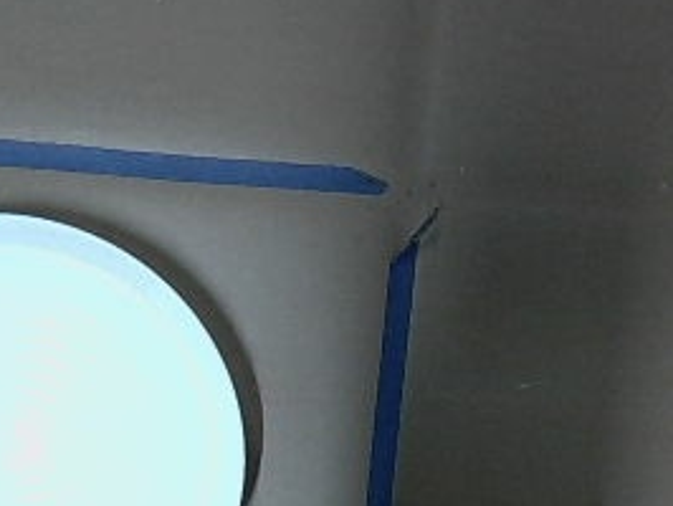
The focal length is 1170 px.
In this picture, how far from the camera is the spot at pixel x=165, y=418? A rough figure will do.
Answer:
45 cm
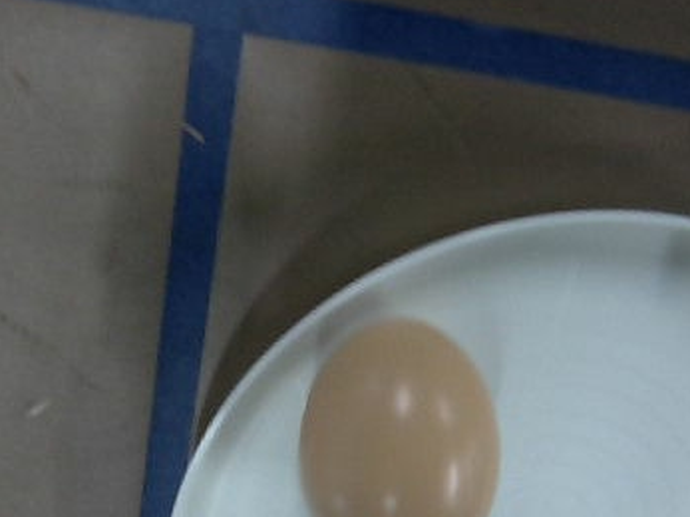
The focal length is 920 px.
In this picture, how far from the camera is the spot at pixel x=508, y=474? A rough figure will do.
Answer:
23 cm
